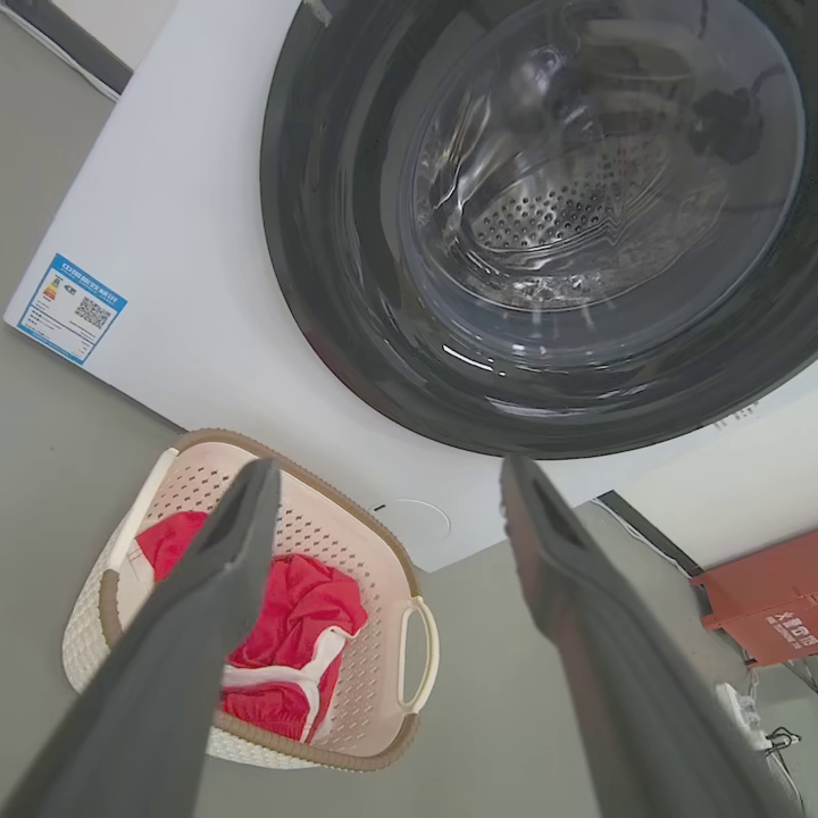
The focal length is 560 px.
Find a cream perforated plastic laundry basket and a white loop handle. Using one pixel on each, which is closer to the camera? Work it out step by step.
Cream perforated plastic laundry basket: at (327, 529), depth ≈ 61.1 cm
White loop handle: at (433, 657), depth ≈ 54.2 cm
Depths: 54.2 < 61.1
Answer: white loop handle
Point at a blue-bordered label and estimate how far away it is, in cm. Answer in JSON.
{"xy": [75, 308], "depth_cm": 54.7}
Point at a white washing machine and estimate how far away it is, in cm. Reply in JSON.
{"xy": [459, 234], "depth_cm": 49.8}
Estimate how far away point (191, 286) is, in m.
0.51
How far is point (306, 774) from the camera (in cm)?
57.0
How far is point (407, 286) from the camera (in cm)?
50.3
